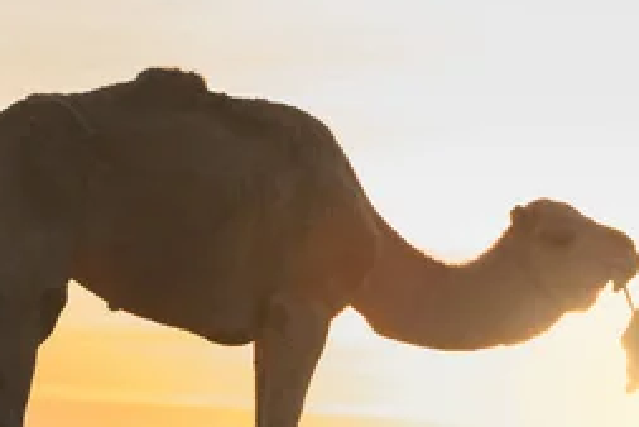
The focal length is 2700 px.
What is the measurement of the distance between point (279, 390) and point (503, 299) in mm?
2125

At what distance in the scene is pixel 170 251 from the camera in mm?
15206

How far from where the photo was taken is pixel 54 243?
1491 cm

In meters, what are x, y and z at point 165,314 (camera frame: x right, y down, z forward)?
(-0.87, 0.57, 15.33)

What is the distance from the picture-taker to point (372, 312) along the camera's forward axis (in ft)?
54.6

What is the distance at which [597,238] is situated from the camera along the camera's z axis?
1649 cm

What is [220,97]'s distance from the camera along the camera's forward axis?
620 inches

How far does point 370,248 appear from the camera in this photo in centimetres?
1588

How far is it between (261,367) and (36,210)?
1.58 metres

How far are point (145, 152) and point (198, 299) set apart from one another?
0.88 meters

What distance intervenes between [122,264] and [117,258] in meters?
0.04

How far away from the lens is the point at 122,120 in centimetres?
1536

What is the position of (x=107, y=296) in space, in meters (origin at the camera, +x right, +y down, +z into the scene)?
(-1.21, 0.48, 15.44)

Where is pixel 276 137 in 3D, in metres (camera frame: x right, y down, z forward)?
(-0.25, -0.44, 15.66)

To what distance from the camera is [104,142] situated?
15217 millimetres

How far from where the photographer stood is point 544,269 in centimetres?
1659

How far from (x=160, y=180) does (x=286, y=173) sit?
30.2 inches

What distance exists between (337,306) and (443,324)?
1144 millimetres
